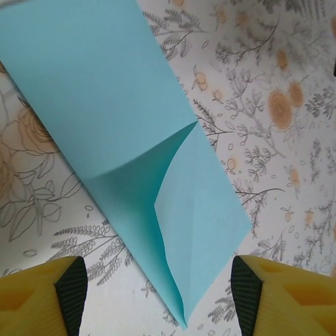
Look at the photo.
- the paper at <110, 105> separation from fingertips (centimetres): 9.9
